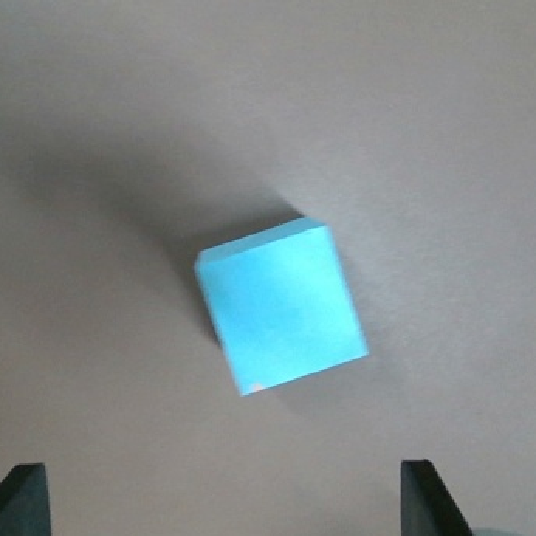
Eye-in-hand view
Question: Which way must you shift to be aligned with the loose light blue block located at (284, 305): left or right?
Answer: right

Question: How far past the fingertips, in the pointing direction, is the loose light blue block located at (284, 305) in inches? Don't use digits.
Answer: four inches

